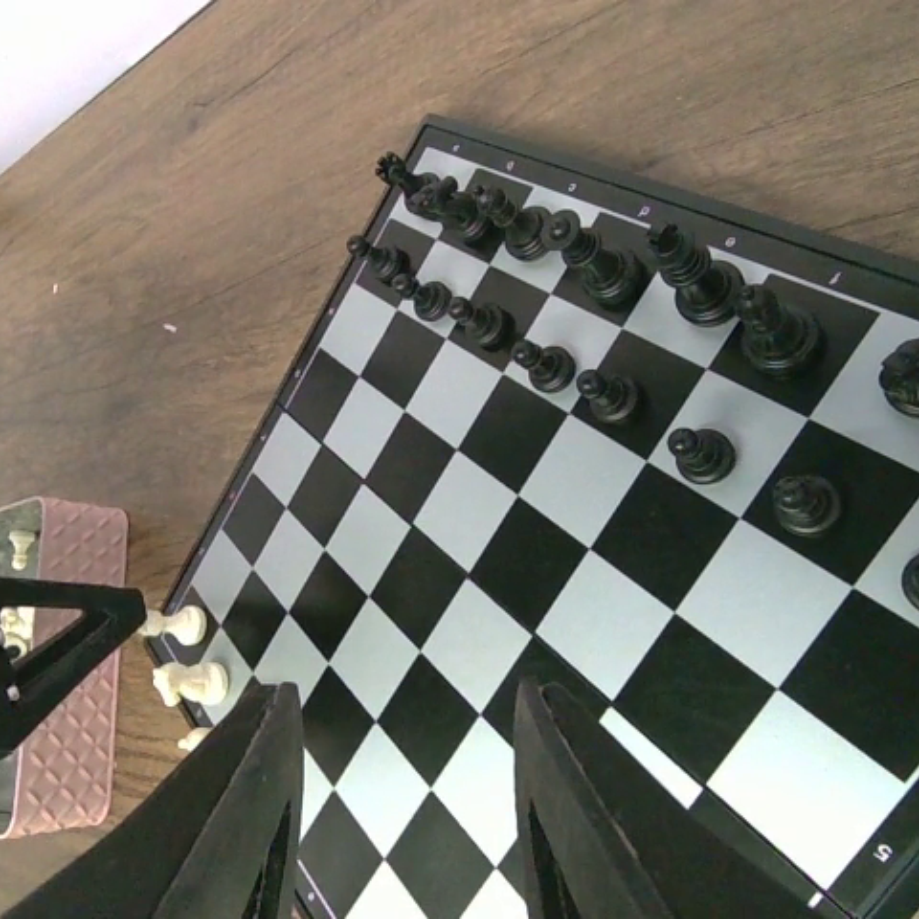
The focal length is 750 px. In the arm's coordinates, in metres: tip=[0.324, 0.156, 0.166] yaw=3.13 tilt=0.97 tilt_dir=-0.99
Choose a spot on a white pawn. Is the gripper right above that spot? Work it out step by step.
White pawn: at (203, 680)
Where the gripper would land: (734, 718)
Error right in the image ≈ -0.210 m
Error up in the image ≈ 0.013 m
Image right, in the arm's axes = (cos(yaw), sin(yaw)) = (cos(3.13), sin(3.13)) = (-1.000, 0.012)
Image up, in the arm's axes = (-sin(yaw), cos(yaw)) = (-0.012, -1.000)
Move = error right × image right + error up × image up = -0.210 × (-1.000, 0.012) + 0.013 × (-0.012, -1.000) = (0.210, -0.016) m
New position = tip + move = (0.324, 0.156) + (0.210, -0.016) = (0.534, 0.140) m
Distance to move = √(0.210² + (-0.016)²) = 0.211 m
Lined up (within 0.02 m)? 0.211 ≥ 0.02, so no
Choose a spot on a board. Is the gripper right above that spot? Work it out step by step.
Board: at (433, 535)
Where the gripper would land: (734, 718)
Error right in the image ≈ -0.096 m
Error up in the image ≈ 0.062 m
Image right, in the arm's axes = (cos(yaw), sin(yaw)) = (cos(3.13), sin(3.13)) = (-1.000, 0.012)
Image up, in the arm's axes = (-sin(yaw), cos(yaw)) = (-0.012, -1.000)
Move = error right × image right + error up × image up = -0.096 × (-1.000, 0.012) + 0.062 × (-0.012, -1.000) = (0.095, -0.063) m
New position = tip + move = (0.324, 0.156) + (0.095, -0.063) = (0.419, 0.093) m
Distance to move = √(0.095² + (-0.063)²) = 0.114 m
Lined up (within 0.02 m)? 0.114 ≥ 0.02, so no
